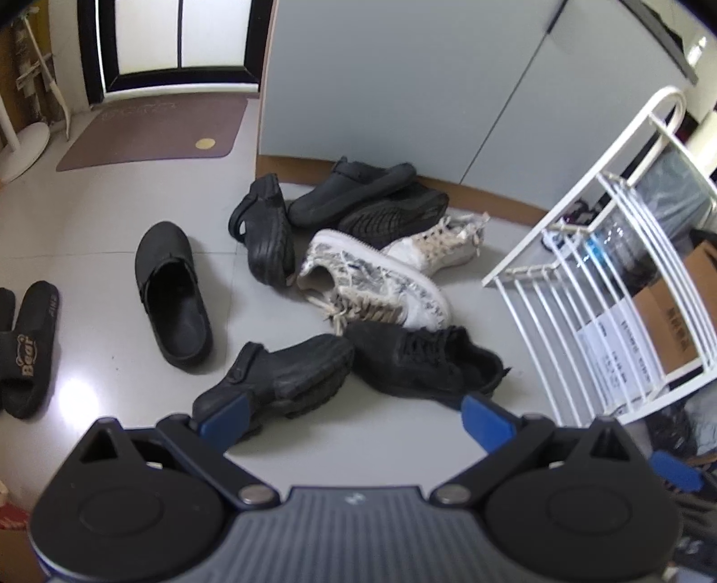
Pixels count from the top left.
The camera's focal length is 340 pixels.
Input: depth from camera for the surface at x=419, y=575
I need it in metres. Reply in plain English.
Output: Along the camera's viewing axis, the surface at x=419, y=575 is 0.036 metres out.
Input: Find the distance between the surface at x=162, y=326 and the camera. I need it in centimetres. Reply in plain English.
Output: The z-distance from the camera to the surface at x=162, y=326 is 45.7 centimetres.
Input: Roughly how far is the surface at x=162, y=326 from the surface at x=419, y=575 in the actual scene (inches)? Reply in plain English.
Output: The Euclidean distance from the surface at x=162, y=326 to the surface at x=419, y=575 measures 20.7 inches.
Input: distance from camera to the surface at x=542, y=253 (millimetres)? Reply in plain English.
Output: The distance between the lens and the surface at x=542, y=253 is 885 millimetres.
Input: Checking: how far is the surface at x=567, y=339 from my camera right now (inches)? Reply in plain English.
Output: The surface at x=567, y=339 has a depth from the camera of 28.8 inches.
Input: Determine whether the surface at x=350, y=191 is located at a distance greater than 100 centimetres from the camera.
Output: no
